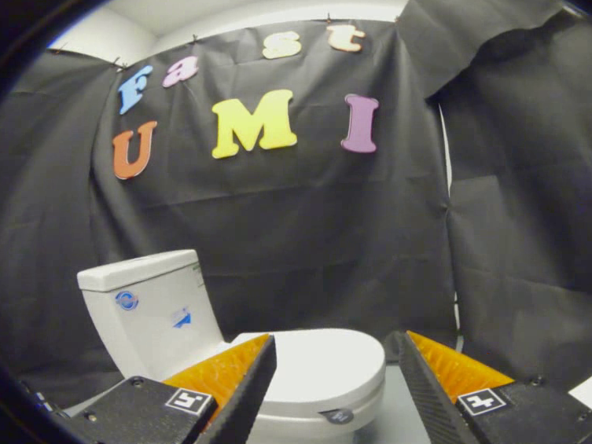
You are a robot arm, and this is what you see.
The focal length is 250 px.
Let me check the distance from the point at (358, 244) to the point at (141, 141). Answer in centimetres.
Straight line: 136 cm.
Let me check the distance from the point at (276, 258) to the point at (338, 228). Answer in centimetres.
Straight line: 32 cm.
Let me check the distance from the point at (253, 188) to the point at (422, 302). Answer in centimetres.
Straight line: 96 cm.
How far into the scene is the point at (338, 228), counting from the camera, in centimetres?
107 cm.
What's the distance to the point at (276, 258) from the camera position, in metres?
Maybe 1.12 m.
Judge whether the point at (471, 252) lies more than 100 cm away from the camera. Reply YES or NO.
NO
